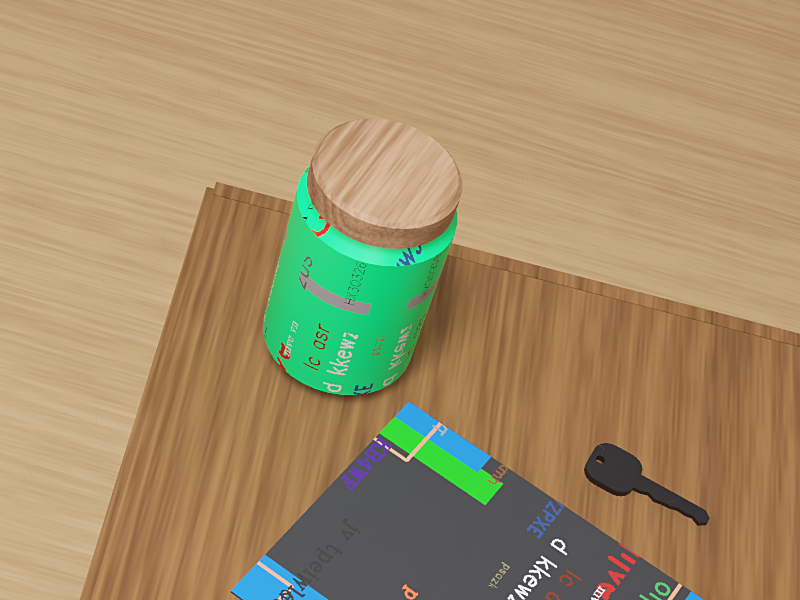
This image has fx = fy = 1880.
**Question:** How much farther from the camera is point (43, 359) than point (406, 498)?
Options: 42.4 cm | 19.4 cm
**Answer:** 42.4 cm

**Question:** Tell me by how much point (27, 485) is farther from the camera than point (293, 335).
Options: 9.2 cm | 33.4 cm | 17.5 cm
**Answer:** 33.4 cm

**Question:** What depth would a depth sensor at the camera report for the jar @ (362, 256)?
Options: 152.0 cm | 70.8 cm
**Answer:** 70.8 cm

